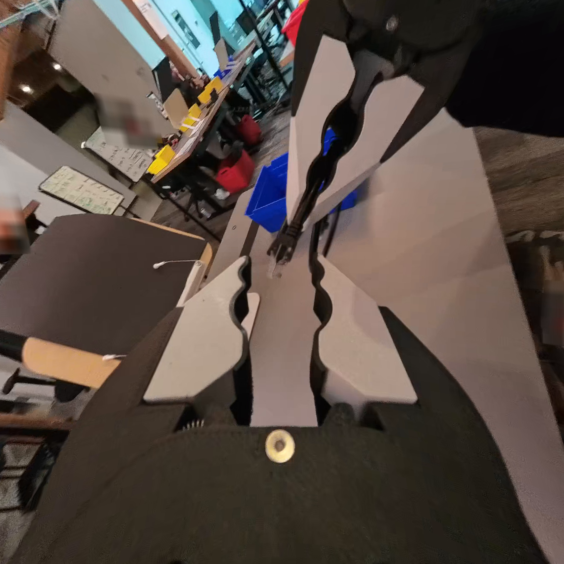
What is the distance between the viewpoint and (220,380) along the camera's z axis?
6.6 centimetres

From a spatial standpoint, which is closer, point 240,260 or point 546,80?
point 240,260

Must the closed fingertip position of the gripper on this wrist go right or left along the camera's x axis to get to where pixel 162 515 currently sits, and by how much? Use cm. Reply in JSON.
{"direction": "left", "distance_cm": 2.1}

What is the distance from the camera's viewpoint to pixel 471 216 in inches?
15.48

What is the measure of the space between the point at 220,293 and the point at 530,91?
0.31m

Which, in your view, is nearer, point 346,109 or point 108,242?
point 346,109

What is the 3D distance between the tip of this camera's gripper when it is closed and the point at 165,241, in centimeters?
46.9

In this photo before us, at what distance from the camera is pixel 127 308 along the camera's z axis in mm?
458

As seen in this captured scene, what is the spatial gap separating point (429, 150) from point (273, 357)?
22.05 inches

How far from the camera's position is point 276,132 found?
3134mm

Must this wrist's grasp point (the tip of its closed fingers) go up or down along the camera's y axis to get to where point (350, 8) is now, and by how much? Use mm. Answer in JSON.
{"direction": "up", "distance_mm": 124}

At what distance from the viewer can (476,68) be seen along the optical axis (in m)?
0.20

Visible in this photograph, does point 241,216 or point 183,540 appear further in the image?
point 241,216

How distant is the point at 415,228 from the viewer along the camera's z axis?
444 millimetres

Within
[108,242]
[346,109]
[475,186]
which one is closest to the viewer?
[346,109]

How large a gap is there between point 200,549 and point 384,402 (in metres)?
0.05

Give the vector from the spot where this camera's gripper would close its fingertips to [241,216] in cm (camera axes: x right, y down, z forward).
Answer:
(-15.2, -23.1, 74.5)

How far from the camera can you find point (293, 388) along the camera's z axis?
43.1 centimetres

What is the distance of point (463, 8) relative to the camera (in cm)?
11.6

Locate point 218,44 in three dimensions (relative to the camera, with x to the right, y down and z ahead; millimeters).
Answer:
(-749, -2819, 2812)

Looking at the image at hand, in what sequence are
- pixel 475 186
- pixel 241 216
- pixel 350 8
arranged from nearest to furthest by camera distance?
1. pixel 350 8
2. pixel 475 186
3. pixel 241 216

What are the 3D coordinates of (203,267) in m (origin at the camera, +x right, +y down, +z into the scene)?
(-0.169, -0.031, 0.509)

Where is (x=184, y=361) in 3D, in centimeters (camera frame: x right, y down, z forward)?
(-2.9, 2.4, 7.1)

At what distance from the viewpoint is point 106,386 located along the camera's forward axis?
0.212 ft

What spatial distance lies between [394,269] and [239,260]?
14.96 inches

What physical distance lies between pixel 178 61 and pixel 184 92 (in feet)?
4.33

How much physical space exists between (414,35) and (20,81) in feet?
26.15
